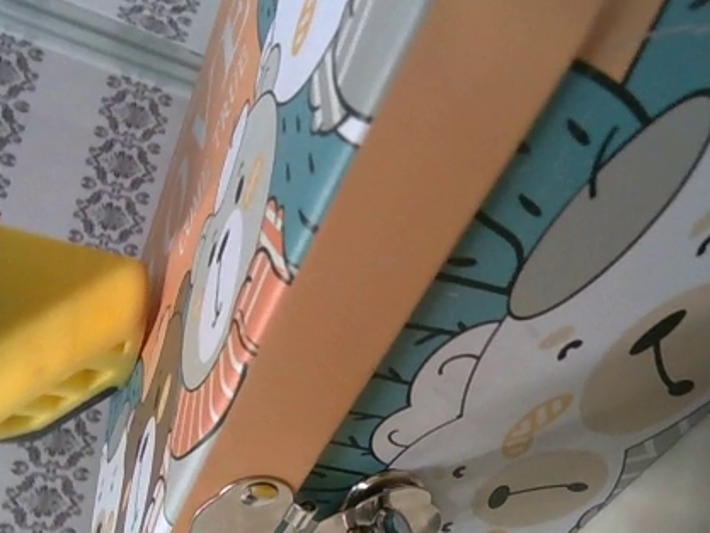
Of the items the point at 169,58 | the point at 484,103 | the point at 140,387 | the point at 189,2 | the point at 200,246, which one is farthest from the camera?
the point at 169,58

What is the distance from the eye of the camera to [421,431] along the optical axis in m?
0.09

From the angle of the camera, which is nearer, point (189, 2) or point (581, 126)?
point (581, 126)

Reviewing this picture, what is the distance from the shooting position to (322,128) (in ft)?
0.21

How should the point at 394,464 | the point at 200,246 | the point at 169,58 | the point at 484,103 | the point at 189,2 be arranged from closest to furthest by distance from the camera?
the point at 484,103 → the point at 394,464 → the point at 200,246 → the point at 189,2 → the point at 169,58

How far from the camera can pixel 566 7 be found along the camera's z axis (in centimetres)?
5.5

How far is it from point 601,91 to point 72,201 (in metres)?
0.74

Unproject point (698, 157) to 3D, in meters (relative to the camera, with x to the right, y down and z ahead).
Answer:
(0.036, -0.011, 0.069)

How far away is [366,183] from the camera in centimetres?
6.2

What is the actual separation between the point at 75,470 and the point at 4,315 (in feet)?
1.91

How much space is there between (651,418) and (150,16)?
741 millimetres

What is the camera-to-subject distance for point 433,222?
6.5 centimetres

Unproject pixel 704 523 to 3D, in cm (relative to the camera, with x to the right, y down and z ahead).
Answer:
(5.3, 3.9, 9.4)

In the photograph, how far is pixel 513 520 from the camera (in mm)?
112

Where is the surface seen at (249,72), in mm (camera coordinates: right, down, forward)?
(-17, -31, 113)

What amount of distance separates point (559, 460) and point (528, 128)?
61 millimetres

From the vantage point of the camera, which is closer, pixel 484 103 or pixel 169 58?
pixel 484 103

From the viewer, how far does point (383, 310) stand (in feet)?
0.23

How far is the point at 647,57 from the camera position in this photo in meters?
0.06

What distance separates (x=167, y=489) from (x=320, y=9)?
65mm

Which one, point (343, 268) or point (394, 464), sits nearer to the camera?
point (343, 268)

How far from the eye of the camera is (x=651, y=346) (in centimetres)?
8.7

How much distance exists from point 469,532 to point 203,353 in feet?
0.18
